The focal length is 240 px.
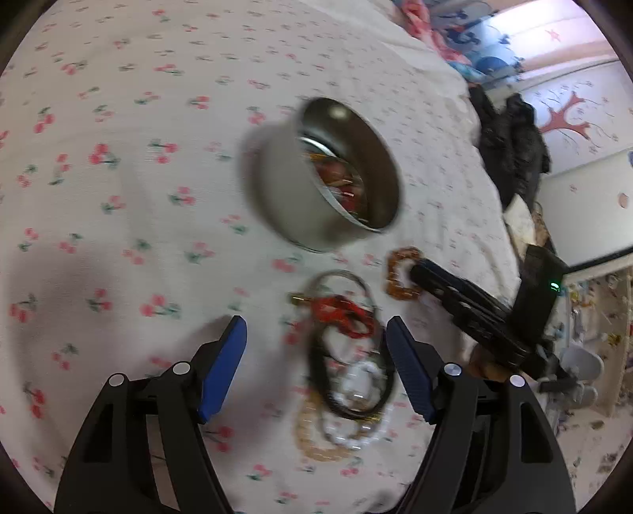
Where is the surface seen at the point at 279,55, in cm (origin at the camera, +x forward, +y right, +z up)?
(18.3, -3.7, 20.8)

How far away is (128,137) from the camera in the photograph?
0.091 m

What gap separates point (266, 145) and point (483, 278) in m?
0.394

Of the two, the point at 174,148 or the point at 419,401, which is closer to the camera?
the point at 419,401

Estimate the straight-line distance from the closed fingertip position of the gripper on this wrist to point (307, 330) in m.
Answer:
0.017

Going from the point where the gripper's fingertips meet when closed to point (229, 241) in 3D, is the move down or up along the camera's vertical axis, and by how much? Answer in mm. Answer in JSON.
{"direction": "up", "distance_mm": 44}

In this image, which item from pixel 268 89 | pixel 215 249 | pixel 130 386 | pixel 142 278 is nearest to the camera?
pixel 130 386

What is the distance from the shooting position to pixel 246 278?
12.6 cm

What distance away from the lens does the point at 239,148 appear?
13.7 centimetres

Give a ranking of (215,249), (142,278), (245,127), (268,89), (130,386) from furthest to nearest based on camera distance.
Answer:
1. (268,89)
2. (245,127)
3. (215,249)
4. (142,278)
5. (130,386)

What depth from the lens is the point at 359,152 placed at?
0.178 m

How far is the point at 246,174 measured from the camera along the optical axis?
0.137 meters

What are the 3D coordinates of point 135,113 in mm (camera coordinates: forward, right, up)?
(93, -103, 83)

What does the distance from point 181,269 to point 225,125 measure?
0.094 metres

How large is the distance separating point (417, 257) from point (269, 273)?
0.550ft

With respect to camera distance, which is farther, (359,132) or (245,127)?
(359,132)

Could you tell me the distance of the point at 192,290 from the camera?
0.108m

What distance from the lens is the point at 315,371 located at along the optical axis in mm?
136

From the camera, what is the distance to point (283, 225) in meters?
0.142

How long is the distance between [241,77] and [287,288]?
16.6cm

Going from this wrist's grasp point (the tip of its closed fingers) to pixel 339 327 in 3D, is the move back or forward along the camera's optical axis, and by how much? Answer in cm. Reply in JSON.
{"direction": "forward", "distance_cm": 2.6}

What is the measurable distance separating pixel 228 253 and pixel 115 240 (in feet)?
0.201

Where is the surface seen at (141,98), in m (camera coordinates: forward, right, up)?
(0.094, -0.105, 0.096)

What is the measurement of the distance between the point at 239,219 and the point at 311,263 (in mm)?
54

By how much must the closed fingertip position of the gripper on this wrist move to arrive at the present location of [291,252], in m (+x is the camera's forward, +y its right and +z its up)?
(0.018, -0.014, 0.038)

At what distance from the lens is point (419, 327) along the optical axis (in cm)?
20.1
